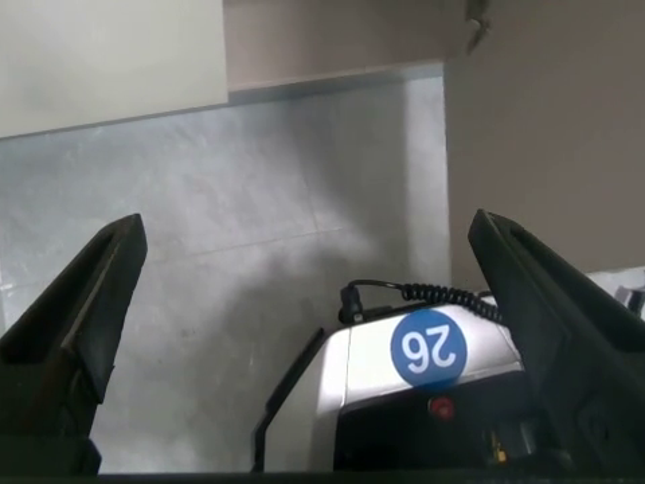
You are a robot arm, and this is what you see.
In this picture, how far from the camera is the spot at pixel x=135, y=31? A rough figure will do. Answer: Estimated at 44 cm.
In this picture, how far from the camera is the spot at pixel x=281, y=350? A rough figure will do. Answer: Estimated at 75 cm.
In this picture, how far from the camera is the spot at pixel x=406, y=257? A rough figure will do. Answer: Estimated at 84 cm.
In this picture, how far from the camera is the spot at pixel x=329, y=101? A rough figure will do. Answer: Estimated at 81 cm.
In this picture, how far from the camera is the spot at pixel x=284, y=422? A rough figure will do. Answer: Estimated at 52 cm.
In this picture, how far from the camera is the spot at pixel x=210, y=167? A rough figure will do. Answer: Estimated at 75 cm.
